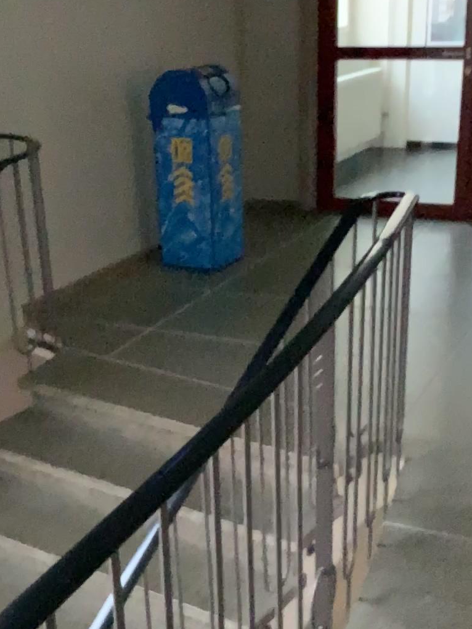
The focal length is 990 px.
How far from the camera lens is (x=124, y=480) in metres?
3.86

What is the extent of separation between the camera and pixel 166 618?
2110 millimetres

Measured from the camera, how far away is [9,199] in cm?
491

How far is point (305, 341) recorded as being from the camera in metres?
2.15

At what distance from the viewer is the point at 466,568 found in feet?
9.05

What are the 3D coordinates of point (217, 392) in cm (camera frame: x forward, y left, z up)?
(405, 8, -32)

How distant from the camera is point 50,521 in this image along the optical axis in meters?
3.89

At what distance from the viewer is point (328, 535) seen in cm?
229

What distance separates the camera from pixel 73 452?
158 inches

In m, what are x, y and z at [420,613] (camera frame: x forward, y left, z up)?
(2.56, -0.49, -0.79)

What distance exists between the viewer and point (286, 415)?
2702 millimetres
